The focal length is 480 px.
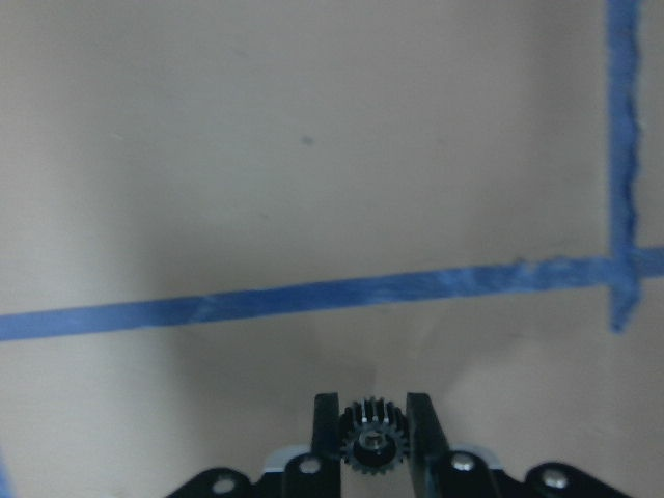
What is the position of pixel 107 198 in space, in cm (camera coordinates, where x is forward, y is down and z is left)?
(15.9, -1.7, 7.5)

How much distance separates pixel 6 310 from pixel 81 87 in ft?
0.28

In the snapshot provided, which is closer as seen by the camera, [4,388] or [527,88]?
[527,88]

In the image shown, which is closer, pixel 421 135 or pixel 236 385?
pixel 421 135

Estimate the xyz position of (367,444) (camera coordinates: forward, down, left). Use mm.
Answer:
(128, 52, -9)

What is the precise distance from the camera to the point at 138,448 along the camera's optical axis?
0.607 ft

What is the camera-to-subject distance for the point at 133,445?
0.18 metres

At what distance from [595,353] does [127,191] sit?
0.17m

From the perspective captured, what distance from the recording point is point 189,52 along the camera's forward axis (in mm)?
144

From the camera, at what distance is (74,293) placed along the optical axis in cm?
16.9

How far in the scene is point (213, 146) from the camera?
0.15 m

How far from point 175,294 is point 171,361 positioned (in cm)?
2.6

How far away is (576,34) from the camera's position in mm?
136

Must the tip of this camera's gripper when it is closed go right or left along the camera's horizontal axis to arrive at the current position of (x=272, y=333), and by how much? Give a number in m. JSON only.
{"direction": "left", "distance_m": 0.034}

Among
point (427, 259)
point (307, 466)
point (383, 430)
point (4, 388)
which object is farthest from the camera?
point (4, 388)

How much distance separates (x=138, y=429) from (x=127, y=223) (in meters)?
0.08

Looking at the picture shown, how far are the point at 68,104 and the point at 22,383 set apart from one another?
0.11 m

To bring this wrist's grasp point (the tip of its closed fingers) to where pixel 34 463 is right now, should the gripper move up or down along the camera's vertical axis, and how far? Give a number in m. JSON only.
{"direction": "down", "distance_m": 0.027}

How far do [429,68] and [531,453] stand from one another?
0.14 m

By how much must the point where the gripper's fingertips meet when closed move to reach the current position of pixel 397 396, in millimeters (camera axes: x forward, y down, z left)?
(11, -6, -10)

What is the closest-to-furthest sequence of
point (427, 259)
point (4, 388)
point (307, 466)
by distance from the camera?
point (307, 466) < point (427, 259) < point (4, 388)

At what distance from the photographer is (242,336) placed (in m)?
0.17

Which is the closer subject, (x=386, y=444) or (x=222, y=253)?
(x=386, y=444)

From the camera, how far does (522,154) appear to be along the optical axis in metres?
0.15

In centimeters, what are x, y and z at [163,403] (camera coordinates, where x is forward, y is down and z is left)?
(17.9, 5.7, 6.4)

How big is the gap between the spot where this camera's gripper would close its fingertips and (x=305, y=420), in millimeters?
29

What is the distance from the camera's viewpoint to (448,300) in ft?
0.53
